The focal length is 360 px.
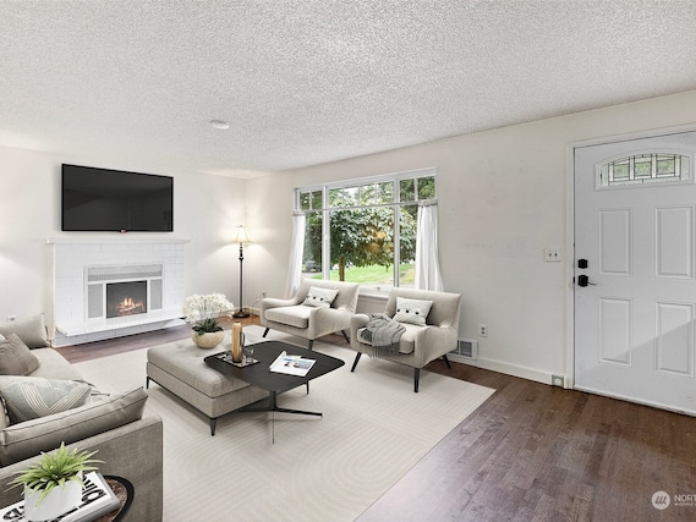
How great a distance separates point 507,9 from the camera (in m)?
1.82

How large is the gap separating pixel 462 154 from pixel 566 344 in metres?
2.17

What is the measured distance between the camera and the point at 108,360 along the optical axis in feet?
13.4

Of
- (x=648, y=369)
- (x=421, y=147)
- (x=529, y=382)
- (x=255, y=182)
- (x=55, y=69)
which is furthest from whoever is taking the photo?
(x=255, y=182)

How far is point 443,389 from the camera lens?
3.31 metres

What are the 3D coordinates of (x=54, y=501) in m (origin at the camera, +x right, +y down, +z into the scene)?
(-0.84, 0.69, 1.05)

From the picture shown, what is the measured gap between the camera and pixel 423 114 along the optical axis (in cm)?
333

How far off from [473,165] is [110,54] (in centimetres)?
327

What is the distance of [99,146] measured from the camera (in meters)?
4.37

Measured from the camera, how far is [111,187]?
5.13 metres

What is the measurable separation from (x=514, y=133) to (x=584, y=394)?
99.2 inches

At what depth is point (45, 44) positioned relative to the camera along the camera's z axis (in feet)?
7.04

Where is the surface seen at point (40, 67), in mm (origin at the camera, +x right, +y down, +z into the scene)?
(-2027, -1277, 2422)

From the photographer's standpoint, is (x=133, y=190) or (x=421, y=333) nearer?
(x=421, y=333)

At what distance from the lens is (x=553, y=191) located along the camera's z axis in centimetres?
339

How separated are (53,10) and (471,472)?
10.9 ft

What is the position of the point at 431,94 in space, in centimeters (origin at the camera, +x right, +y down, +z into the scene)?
(66, -132, 289)

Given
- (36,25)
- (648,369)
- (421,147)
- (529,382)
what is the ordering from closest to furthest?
(36,25) < (648,369) < (529,382) < (421,147)

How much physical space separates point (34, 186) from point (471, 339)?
558 centimetres

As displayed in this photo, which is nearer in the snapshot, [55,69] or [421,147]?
[55,69]

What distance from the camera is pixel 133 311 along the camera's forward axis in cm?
540

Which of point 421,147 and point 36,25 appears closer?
point 36,25

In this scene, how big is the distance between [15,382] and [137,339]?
3506mm
